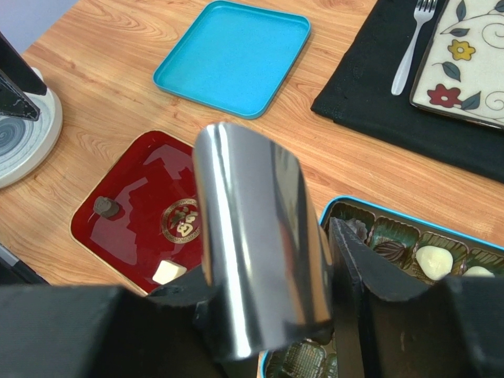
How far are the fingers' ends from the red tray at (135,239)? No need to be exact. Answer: about 12 in
